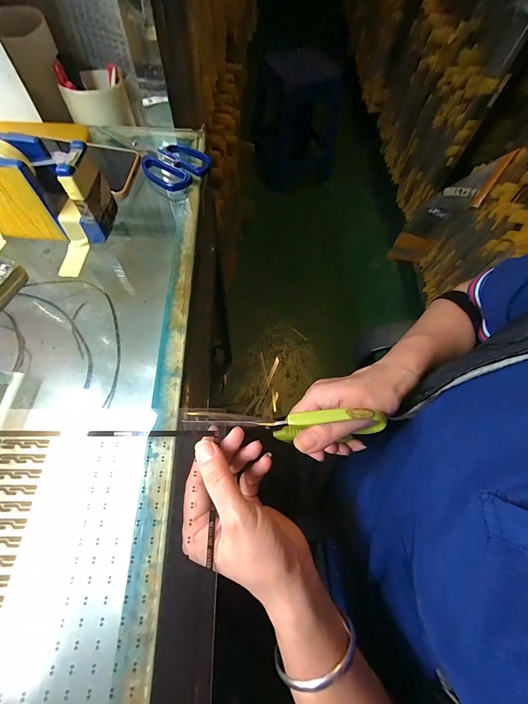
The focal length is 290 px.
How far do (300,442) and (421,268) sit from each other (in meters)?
1.113

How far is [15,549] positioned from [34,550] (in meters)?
0.012

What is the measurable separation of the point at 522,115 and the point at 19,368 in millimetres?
1335

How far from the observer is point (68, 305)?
1.539ft

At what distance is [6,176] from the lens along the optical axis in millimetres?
246

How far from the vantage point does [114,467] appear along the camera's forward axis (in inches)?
8.49

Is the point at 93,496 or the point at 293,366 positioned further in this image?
the point at 293,366

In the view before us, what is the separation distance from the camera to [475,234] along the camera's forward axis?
0.832 metres

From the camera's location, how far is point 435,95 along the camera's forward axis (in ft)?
3.279

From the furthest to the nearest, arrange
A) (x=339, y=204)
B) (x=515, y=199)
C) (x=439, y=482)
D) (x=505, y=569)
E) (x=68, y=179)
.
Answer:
(x=339, y=204)
(x=515, y=199)
(x=68, y=179)
(x=439, y=482)
(x=505, y=569)

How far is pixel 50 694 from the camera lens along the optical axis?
0.534 ft

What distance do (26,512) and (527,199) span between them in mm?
1021

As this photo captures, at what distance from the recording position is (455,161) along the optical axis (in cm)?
98.5

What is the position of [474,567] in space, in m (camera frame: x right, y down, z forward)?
(0.124, 0.127, 0.170)

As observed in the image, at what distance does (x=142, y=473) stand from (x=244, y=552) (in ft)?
0.304

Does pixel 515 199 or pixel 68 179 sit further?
pixel 515 199

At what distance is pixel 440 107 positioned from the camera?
3.347 feet

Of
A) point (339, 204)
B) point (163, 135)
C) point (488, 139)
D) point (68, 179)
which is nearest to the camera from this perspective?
point (68, 179)

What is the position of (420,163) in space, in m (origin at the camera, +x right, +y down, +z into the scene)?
(0.587, -0.709, 1.087)

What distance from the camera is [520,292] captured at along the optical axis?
0.275 m

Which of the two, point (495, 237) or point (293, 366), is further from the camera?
point (293, 366)

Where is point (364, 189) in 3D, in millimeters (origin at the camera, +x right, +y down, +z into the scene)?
(465, -750, 1335)

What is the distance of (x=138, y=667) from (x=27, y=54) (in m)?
0.623
